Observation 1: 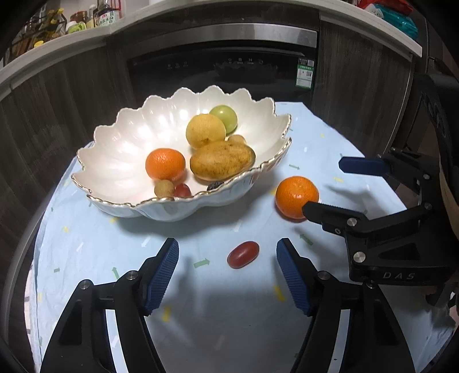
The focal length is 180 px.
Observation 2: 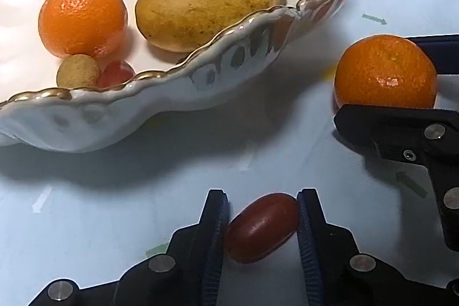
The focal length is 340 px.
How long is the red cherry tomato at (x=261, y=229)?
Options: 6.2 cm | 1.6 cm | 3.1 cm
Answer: 3.1 cm
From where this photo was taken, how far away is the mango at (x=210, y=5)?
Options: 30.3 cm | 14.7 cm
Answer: 14.7 cm
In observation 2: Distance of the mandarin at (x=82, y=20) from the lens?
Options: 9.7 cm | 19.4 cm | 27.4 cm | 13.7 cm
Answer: 13.7 cm
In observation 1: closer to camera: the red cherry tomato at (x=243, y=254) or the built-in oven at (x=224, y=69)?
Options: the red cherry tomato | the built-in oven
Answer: the red cherry tomato
